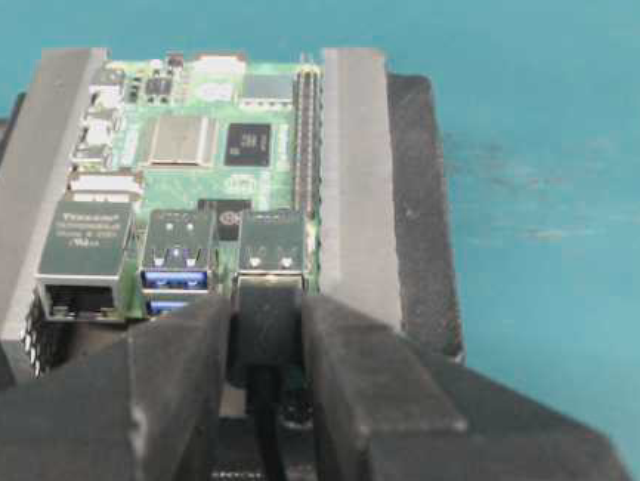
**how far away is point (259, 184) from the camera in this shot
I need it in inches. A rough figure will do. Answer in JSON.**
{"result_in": 9}

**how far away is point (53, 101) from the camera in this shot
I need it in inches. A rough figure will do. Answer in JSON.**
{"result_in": 9}

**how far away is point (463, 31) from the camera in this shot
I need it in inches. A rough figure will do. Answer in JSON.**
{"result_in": 14}

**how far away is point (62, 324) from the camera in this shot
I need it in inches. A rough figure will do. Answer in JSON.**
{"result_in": 8}

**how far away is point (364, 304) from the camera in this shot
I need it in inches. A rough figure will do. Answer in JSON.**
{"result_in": 7}

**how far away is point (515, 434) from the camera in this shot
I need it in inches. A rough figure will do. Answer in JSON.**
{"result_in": 3}

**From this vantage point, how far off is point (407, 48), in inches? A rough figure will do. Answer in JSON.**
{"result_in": 14}

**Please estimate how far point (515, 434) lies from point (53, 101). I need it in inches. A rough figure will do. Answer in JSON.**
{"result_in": 7}

